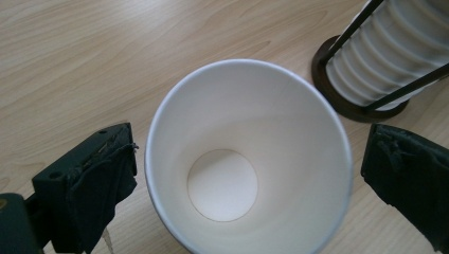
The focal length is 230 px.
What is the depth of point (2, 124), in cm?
19.2
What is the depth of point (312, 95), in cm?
10.9
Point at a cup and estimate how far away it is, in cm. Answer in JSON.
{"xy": [249, 159], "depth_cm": 19.1}
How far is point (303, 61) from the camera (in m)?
0.256
